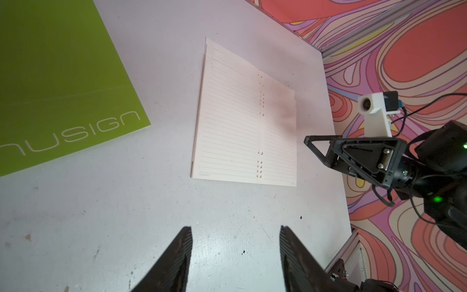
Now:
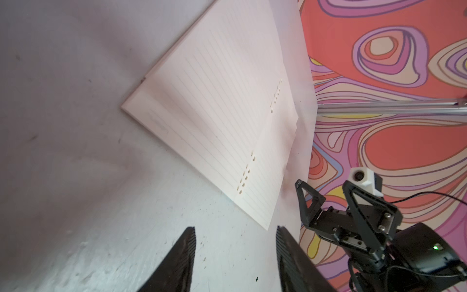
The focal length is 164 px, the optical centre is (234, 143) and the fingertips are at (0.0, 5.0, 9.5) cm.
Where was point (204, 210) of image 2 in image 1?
[242, 195]
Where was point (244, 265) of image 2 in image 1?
[285, 212]
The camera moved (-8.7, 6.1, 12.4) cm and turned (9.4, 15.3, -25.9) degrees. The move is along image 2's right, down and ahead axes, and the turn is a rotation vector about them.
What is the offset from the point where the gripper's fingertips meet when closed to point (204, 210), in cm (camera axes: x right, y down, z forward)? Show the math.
Same point in image 1: (242, 195)
Lens distortion: small, but non-square pixels can throw off triangulation
Estimated depth ≈ 16.4 cm
Right of the camera ≈ -3.0 cm
Down from the camera ≈ 6.3 cm
From the fingertips = (right, down, depth) - fingertips = (-3.0, 6.3, 16.4) - (0.0, 5.0, 9.5) = (-3.0, 1.3, 6.9) cm
Is that point where the fingertips would close? no
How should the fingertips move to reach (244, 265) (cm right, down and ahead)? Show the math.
Same point in image 1: (285, 212)
Lens distortion: small, but non-square pixels can throw off triangulation
Estimated depth ≈ 24.3 cm
Right of the camera ≈ 1.4 cm
Down from the camera ≈ 17.0 cm
From the fingertips = (right, down, depth) - fingertips = (1.4, 17.0, 24.3) - (0.0, 5.0, 9.5) = (1.4, 12.0, 14.8) cm
Is that point where the fingertips would close? no
